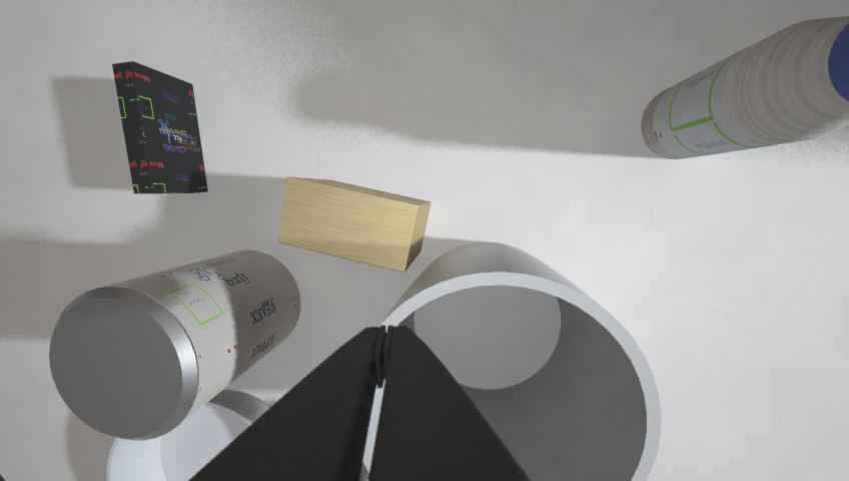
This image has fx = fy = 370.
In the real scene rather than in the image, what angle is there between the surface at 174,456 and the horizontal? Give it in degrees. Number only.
0
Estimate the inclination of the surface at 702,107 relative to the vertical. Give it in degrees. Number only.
0
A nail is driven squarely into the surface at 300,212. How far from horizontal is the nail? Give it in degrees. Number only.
90
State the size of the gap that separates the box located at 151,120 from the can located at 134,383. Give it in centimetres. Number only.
4.7
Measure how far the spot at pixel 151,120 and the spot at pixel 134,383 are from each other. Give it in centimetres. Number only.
15.0
